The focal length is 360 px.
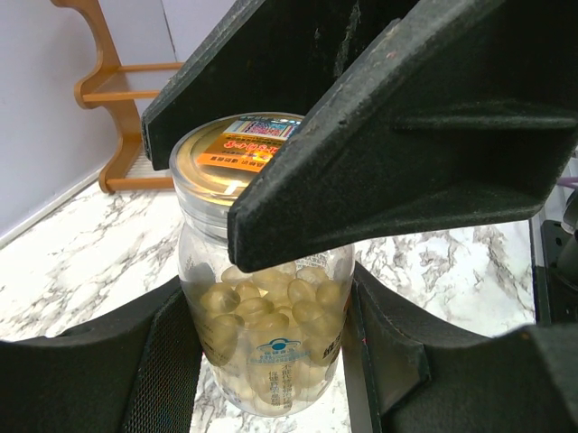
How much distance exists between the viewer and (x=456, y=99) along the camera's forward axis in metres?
0.066

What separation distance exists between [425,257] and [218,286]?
0.422 metres

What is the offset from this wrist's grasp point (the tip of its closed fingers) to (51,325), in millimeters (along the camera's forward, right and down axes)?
(267, -279, 105)

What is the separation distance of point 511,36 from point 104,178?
0.635m

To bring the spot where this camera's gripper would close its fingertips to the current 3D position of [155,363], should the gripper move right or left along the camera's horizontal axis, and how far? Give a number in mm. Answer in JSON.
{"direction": "left", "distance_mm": 24}

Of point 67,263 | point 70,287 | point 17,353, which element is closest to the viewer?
point 17,353

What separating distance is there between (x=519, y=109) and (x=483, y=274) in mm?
415

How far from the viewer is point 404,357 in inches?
2.41

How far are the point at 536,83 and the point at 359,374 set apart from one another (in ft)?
0.270

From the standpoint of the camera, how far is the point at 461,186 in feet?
0.280

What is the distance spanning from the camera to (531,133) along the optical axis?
8.1 cm

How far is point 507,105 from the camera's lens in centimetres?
7.4

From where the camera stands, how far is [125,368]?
6.5 cm

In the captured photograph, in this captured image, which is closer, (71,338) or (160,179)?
(71,338)

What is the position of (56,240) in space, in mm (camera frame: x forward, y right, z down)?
(530, -357, 29)

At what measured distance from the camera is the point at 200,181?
0.232ft

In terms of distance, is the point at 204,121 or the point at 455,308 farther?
the point at 455,308

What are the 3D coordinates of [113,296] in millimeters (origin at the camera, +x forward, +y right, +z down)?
(443, -226, 95)

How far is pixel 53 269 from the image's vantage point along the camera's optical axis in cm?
48.4

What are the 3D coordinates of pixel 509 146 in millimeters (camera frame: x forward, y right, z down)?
(85, 53, -18)

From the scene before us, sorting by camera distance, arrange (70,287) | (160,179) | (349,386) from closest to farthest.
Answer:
(349,386) < (70,287) < (160,179)

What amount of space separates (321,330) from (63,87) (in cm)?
67.6

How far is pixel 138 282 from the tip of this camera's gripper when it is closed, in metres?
0.369

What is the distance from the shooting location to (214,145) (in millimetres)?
81

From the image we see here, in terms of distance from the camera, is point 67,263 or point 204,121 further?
point 67,263

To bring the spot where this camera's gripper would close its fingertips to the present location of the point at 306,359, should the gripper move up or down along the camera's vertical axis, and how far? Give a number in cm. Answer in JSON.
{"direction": "down", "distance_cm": 2.1}

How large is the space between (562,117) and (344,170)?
53mm
